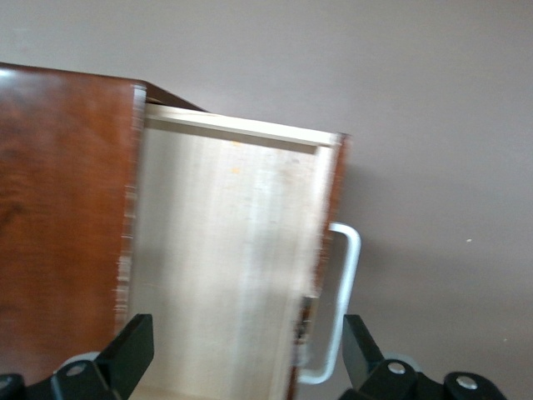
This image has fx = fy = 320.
[INFO] the handle side relative to gripper (left/right): Right
[INFO] the handle forward distance from tips along the tool axis: 15 cm
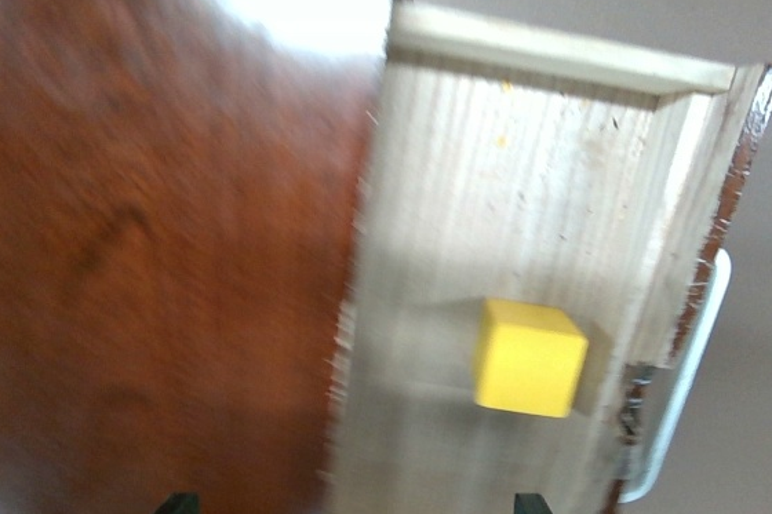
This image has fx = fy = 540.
[INFO] the yellow block side relative to gripper (left/right): Right
[INFO] the yellow block forward distance from tips along the tool axis: 12 cm
